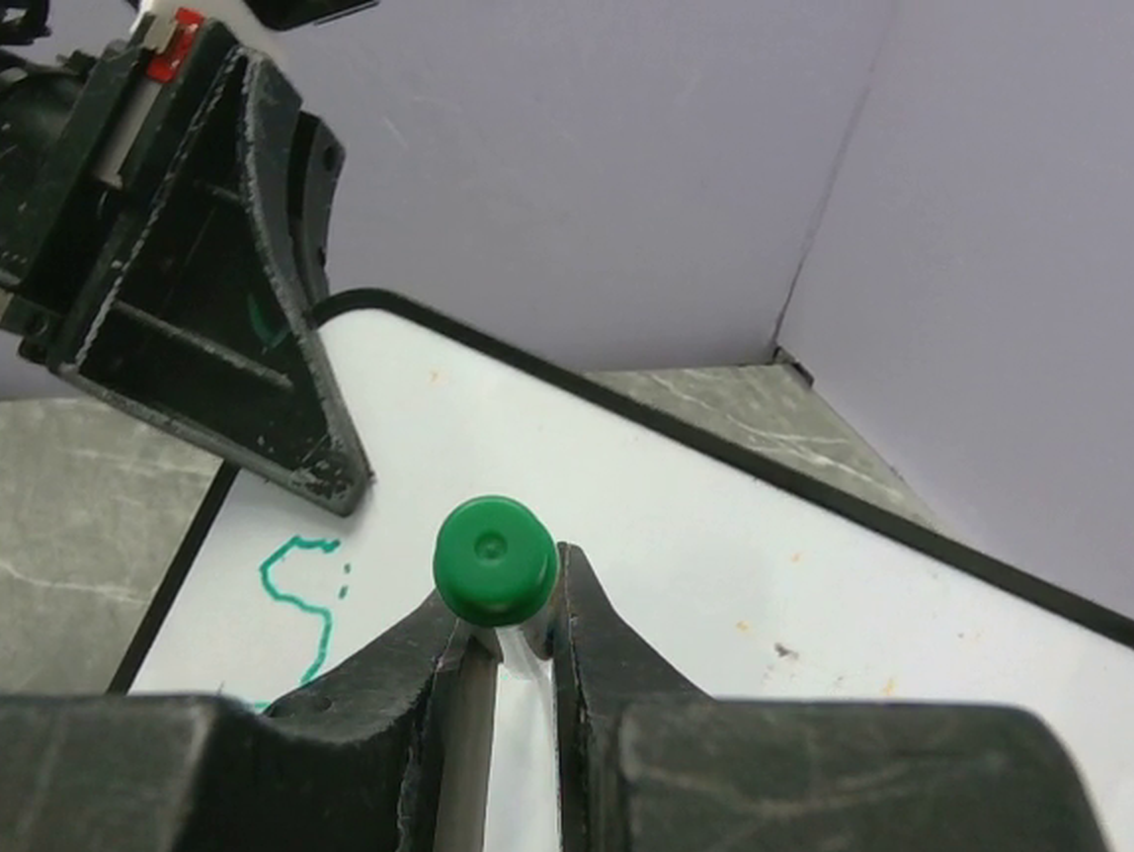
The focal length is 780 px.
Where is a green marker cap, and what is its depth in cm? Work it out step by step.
Pixel: (492, 552)
Edge pixels: (495, 497), (495, 625)
Size in pixels = 625 - 497 = 128 px
Actual size ≈ 1.4 cm
Distance from the camera = focal length * actual size / size in pixels = 780 * 1.4 / 128 = 8.5 cm
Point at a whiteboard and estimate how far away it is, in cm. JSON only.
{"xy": [779, 588], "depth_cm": 18.6}
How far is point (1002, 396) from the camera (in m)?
0.529
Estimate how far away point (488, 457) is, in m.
0.204
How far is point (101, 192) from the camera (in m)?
0.201
